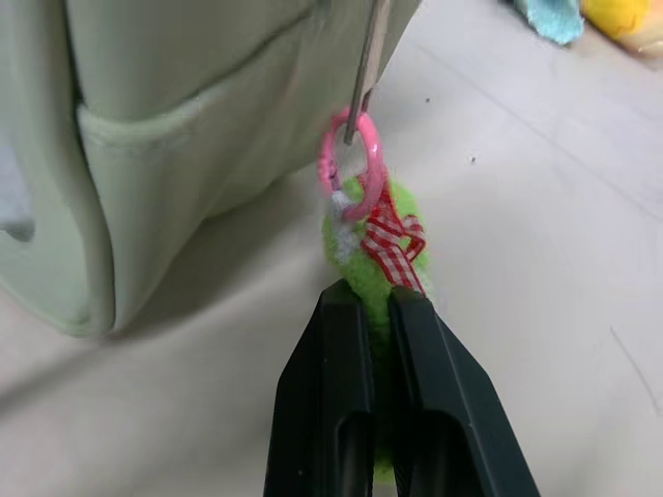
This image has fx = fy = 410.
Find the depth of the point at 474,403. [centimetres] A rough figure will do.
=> 6cm.
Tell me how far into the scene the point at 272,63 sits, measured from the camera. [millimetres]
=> 72mm.
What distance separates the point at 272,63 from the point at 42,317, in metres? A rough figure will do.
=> 0.08m.
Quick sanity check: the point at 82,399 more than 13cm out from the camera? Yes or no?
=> No.
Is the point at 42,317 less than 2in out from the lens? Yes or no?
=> No.
